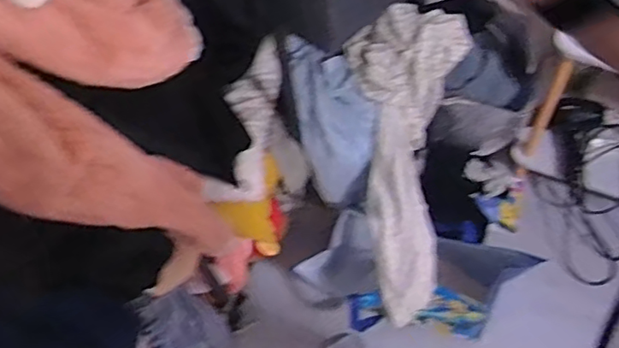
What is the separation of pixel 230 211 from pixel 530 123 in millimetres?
839

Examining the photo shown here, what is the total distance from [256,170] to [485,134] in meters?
0.697

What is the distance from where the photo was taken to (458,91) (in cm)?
129.7

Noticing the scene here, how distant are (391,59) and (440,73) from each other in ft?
0.359

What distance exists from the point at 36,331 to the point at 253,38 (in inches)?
20.36

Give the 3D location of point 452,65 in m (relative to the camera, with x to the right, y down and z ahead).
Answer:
(0.299, -0.227, 1.230)

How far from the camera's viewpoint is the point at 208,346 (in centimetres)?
129.1

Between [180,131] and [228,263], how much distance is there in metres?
0.483

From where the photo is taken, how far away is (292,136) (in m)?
1.351

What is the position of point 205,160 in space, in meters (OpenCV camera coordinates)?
(-0.164, -0.022, 0.954)

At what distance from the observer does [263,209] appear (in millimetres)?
1173

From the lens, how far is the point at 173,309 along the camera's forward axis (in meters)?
1.201

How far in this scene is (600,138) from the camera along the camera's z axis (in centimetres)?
141.5

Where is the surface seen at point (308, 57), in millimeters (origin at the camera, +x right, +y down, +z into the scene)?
(-3, -262, 1341)

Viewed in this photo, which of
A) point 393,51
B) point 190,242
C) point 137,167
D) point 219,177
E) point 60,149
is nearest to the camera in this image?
point 60,149

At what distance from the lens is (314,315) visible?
1434 mm

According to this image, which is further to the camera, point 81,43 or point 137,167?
point 137,167

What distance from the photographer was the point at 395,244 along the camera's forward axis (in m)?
1.174

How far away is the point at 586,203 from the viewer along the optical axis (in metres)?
1.499

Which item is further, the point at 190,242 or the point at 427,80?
the point at 427,80

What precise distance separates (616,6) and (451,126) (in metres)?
1.266

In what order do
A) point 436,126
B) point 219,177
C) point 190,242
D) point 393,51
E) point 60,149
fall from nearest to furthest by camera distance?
1. point 60,149
2. point 190,242
3. point 219,177
4. point 393,51
5. point 436,126

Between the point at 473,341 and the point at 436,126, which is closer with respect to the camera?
the point at 473,341
